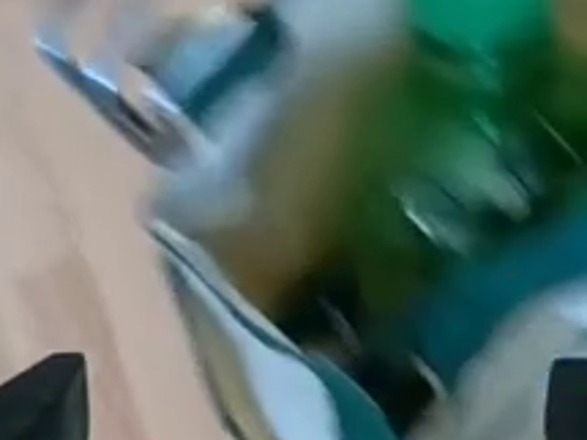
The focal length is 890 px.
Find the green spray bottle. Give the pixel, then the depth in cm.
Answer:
(451, 86), 21.6 cm

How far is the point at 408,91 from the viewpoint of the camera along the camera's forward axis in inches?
8.71

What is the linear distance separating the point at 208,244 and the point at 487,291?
67 mm

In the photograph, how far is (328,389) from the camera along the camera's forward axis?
188mm

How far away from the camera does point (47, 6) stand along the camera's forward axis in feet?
1.257

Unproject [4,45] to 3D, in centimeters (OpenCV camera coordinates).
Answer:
(-12.8, -7.7, 38.6)

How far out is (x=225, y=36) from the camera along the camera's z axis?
0.681 feet

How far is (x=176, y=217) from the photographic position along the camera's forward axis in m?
0.207

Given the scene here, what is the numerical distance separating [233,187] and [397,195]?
1.76 inches

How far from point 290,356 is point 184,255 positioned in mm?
36

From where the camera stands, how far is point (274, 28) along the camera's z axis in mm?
207

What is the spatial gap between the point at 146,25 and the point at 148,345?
13.2 cm

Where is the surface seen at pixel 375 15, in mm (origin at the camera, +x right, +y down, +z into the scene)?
(19, -48, 212)

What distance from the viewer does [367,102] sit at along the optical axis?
0.728 feet

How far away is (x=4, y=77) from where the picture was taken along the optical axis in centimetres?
38.4
